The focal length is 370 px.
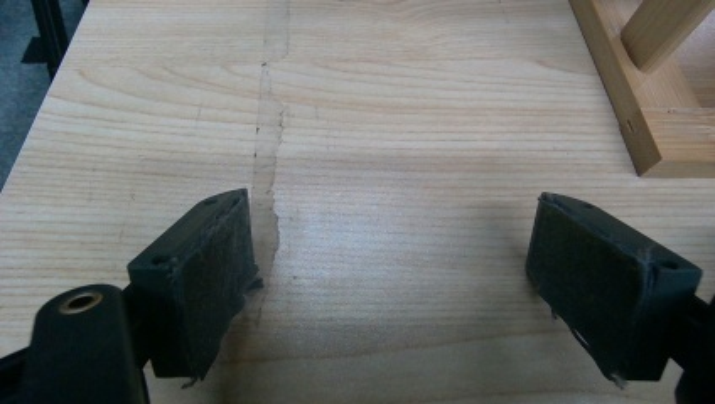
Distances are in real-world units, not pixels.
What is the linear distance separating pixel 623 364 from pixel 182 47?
0.163 metres

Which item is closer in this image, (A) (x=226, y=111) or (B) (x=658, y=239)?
(B) (x=658, y=239)

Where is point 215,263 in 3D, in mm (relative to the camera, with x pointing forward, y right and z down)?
(70, -27, 12)

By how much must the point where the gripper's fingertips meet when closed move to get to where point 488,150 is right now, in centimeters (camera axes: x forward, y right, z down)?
(0.6, 3.3, -2.4)

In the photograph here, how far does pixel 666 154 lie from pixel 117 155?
0.557 ft

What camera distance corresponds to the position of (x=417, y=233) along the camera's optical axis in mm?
106

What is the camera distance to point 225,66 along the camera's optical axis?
0.136 metres

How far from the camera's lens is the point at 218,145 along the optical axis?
11.9 cm

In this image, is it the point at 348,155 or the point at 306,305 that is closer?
the point at 306,305

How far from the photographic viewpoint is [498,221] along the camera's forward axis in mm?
108

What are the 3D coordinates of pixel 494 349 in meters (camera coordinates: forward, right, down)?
(0.092, 0.034, 0.037)

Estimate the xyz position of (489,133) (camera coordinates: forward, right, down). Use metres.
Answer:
(0.123, 0.044, -0.023)

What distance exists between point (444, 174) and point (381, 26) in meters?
0.073

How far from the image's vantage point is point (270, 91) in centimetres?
13.1

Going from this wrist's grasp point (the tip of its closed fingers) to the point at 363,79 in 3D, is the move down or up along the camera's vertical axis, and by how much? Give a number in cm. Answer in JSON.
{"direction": "up", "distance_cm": 5.2}

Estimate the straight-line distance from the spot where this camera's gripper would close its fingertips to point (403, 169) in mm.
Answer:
19

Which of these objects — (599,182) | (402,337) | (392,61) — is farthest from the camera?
(392,61)

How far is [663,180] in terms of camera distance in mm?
114

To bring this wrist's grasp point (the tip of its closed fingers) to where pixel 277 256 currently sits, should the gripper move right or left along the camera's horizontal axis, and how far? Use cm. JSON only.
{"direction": "left", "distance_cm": 3.2}

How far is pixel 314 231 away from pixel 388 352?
3.8 cm

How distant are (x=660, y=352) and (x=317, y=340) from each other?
69mm

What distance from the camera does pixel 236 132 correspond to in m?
0.122

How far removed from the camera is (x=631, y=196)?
112 millimetres

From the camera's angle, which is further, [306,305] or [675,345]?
[306,305]

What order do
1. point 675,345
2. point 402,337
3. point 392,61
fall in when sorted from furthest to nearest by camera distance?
point 392,61 > point 402,337 > point 675,345

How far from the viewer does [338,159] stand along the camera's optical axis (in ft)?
0.385
